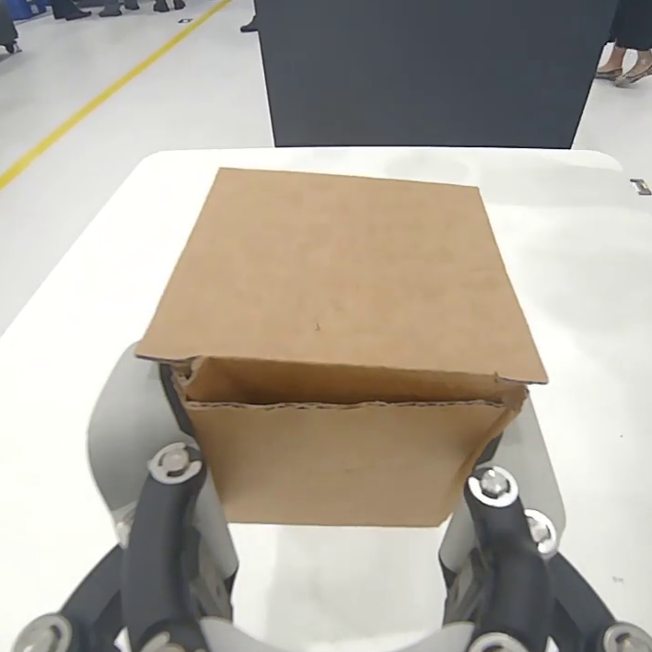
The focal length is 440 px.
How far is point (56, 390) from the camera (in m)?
0.335
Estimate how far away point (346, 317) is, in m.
0.094
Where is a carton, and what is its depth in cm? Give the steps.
Pixel: (340, 316)
Edge pixels: (139, 341), (540, 357)
Apparent span = sqrt((540 - 139)^2 + (357 - 341)^2) = 401 px
Physical span ≈ 8.1 cm
Depth = focal length * physical span / apparent span = 440 * 8.1 / 401 = 8.9 cm
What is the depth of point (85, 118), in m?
2.467
